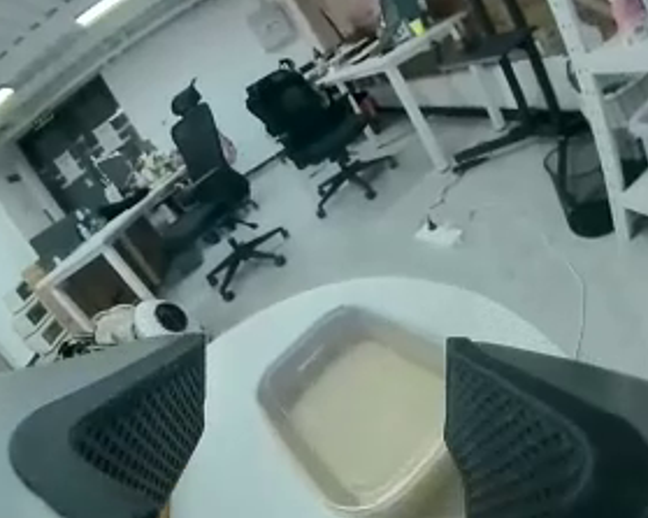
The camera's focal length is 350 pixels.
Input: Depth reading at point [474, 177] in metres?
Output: 1.69 meters
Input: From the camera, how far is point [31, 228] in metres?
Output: 3.97 meters
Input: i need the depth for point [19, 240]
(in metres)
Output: 3.70 meters
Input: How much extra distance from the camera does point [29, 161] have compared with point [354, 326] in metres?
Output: 3.89 meters
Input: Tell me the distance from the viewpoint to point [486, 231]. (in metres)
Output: 1.35 meters
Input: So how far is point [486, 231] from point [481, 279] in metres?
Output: 0.27 meters
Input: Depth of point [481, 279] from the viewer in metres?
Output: 1.18 meters
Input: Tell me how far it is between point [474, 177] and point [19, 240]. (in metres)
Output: 5.06 meters
